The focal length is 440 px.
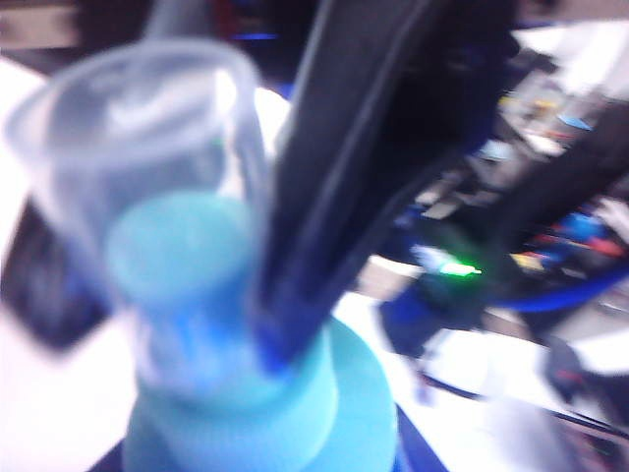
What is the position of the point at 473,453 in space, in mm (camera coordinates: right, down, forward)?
(126, 181, 375)

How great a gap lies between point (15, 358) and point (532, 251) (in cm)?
32.8

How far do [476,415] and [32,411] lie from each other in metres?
0.350

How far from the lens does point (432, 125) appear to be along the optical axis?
9.5 cm

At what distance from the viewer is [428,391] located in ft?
1.297

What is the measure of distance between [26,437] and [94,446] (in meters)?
0.030

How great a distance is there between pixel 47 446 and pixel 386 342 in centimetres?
26.8

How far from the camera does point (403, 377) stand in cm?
39.0

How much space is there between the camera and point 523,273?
0.336 m

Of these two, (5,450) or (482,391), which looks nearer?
(5,450)

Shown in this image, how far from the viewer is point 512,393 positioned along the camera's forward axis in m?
0.456

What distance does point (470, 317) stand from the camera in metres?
0.345

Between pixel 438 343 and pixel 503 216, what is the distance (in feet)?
0.398

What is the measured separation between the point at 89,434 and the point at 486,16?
0.240 metres

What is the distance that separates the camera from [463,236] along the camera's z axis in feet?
1.122

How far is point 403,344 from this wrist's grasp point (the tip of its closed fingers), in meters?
0.308

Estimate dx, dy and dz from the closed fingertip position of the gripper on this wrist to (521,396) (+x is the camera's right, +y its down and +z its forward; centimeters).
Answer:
(21.0, 12.4, 36.0)

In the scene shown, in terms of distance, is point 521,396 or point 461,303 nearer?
point 461,303

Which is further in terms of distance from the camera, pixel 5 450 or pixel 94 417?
pixel 94 417

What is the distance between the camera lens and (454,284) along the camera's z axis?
34.6 centimetres

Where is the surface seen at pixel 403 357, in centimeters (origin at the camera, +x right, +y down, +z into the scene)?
(7.2, 10.8, 40.1)

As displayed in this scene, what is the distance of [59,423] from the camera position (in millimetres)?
214

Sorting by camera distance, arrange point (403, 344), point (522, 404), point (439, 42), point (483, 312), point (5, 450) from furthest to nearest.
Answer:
point (522, 404)
point (403, 344)
point (483, 312)
point (5, 450)
point (439, 42)

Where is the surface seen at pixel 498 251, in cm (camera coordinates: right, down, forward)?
(13.1, 1.0, 33.2)

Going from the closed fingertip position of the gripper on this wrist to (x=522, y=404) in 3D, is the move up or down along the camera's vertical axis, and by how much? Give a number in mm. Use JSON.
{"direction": "down", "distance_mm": 131}

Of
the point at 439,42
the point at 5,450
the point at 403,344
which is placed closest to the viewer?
the point at 439,42

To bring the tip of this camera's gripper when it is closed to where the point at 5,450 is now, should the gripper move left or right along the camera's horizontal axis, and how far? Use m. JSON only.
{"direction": "left", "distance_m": 0.128}
